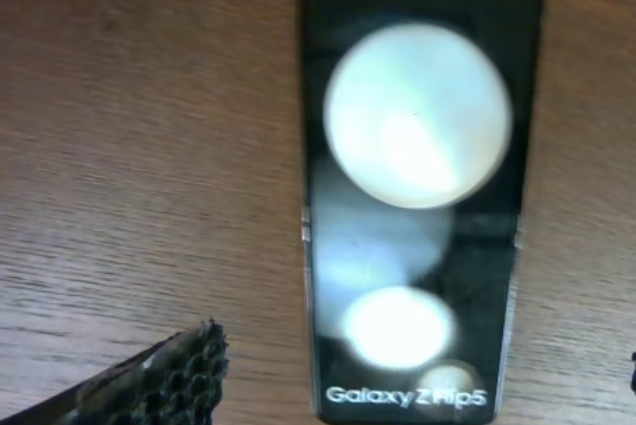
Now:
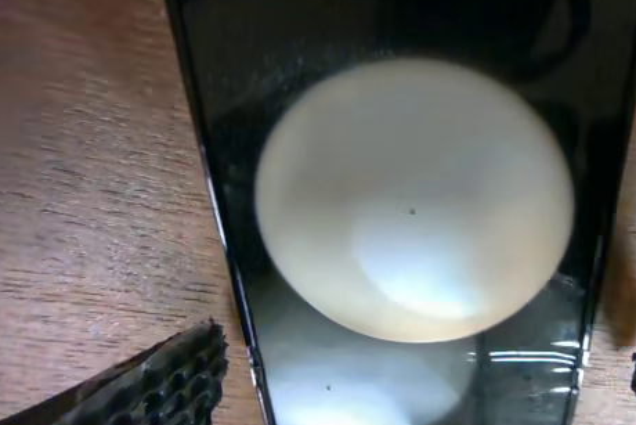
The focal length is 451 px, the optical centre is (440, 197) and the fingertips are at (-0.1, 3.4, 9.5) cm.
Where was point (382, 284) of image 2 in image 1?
[393, 162]
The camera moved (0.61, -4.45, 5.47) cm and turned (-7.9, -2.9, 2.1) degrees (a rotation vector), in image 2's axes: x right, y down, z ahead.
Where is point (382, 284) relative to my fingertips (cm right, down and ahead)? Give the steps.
Same point in image 1: (393, 162)
Lens distortion: small
Corrected for the turn = (393, 162) rotated by (7.9, 2.9, -2.1) degrees = (413, 100)
Shift in y = 100 - 284 = -184 px
Pixels from centre = 100 - 197 = -97 px
Depth = (focal length * move down - pixels from centre * move ahead) / shift = (451 * (-4.45) - (-97) * 5.47) / (-184) = (-2006.95 - (-530.59)) / (-184) = -1476.36 / (-184) = 8.0 cm
Right of the camera = (x - centre x) * depth / focal length = (382 - 440) * 8.0 / 451 = -1.0 cm
Down from the camera = (y - centre y) * depth / focal length = (284 - 197) * 8.0 / 451 = 1.5 cm
From the fingertips = (right, down, depth) - fingertips = (-1.0, 1.5, 8.0) - (-0.1, 3.4, 9.5) = (-0.9, -1.9, -1.5) cm
Between the fingers? no
